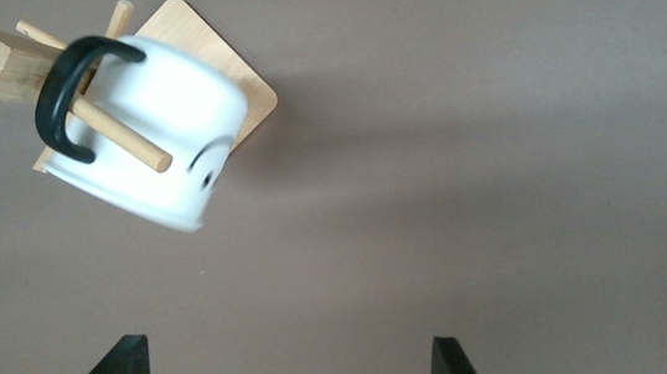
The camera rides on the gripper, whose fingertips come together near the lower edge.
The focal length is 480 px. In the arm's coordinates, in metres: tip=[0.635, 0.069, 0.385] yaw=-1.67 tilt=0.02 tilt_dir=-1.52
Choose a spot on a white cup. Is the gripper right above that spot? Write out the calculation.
White cup: at (172, 98)
Where the gripper would land: (305, 206)
Offset right in the image: about -0.064 m
Offset up in the image: about 0.100 m
Image right, in the arm's axes = (cos(yaw), sin(yaw)) = (cos(-1.67), sin(-1.67)) = (-0.099, -0.995)
Image up, in the arm's axes = (-sin(yaw), cos(yaw)) = (0.995, -0.099)
Move = offset right * image right + offset up * image up = -0.064 * (-0.099, -0.995) + 0.100 * (0.995, -0.099) = (0.106, 0.054) m
Goal = tip + move = (0.635, 0.069) + (0.106, 0.054) = (0.741, 0.123) m
Length of the move = sqrt(0.106^2 + 0.054^2) = 0.119 m
Lined up (within 0.02 m)? 0.119 >= 0.02, so no
